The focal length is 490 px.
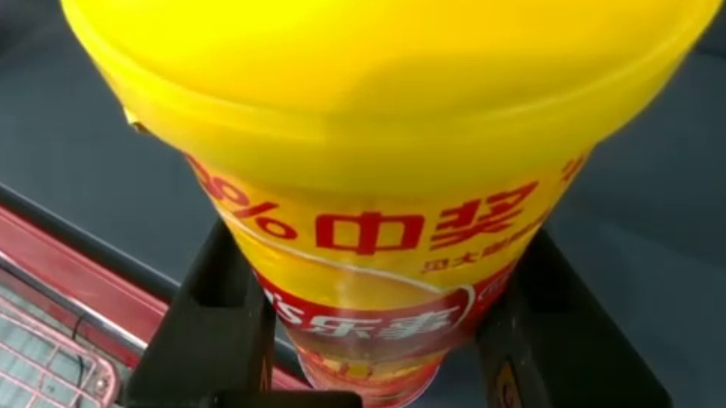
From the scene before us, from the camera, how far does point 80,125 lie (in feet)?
0.969

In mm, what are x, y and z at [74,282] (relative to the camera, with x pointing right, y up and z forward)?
(-159, -44, 264)

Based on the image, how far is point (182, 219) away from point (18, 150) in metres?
0.120

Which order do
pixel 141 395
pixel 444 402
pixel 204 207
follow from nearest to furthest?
1. pixel 141 395
2. pixel 444 402
3. pixel 204 207

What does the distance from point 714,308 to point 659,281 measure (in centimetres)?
2.5

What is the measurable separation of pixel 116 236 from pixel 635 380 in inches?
9.79

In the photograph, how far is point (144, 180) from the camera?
10.83 inches

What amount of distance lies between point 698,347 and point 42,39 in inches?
17.06

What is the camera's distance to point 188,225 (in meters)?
0.261

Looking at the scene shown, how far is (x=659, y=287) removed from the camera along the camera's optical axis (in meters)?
0.252

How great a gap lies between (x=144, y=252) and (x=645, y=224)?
0.859 feet

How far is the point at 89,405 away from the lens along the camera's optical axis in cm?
105.5

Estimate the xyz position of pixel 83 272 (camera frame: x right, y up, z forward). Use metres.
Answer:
(-0.151, -0.037, 0.259)

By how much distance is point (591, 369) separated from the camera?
0.252ft

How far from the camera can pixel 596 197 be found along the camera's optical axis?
0.276m

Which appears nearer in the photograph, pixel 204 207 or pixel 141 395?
pixel 141 395

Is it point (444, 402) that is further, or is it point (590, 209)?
point (590, 209)

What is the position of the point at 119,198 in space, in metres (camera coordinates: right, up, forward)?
(-0.136, 0.003, 0.268)

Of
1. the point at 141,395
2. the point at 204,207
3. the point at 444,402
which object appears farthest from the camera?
the point at 204,207

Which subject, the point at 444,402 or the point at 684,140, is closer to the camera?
the point at 444,402

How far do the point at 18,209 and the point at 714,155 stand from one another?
0.399 metres

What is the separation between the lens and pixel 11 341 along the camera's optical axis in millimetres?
1107

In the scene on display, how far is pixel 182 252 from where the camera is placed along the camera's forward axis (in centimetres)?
25.2
